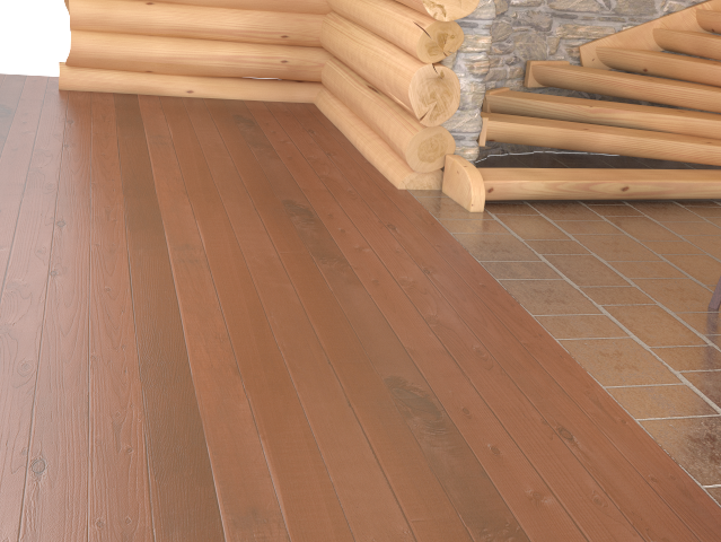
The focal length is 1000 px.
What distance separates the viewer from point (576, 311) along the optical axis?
5.14 metres

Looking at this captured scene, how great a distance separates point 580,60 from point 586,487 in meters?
5.73

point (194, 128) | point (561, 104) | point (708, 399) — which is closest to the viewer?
point (708, 399)

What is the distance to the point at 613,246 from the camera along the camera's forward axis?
247 inches

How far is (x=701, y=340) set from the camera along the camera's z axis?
4895 mm

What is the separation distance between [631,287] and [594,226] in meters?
1.18

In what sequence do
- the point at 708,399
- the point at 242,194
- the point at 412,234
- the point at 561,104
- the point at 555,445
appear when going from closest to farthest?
the point at 555,445, the point at 708,399, the point at 412,234, the point at 242,194, the point at 561,104

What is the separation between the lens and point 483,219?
21.7ft

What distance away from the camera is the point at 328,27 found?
31.0 ft

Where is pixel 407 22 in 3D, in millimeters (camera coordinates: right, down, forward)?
(337, -1734, 7108)

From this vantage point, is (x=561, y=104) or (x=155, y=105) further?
(x=155, y=105)

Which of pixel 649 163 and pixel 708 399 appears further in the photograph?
pixel 649 163

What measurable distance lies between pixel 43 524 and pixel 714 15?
7259 millimetres

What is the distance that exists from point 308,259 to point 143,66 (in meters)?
4.60

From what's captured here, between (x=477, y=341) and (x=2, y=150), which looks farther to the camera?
(x=2, y=150)

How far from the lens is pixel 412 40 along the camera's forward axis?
6898 millimetres

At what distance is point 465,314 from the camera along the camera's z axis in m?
4.98

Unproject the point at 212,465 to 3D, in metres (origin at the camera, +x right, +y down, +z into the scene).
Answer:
(-0.51, 0.67, 3.46)

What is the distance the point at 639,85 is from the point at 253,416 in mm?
5377

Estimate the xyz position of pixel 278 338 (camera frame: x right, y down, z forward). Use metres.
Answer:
(-0.37, 0.30, 4.53)

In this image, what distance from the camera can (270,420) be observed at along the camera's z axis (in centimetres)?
380

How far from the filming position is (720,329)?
506cm

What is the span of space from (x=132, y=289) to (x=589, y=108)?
4.28 meters
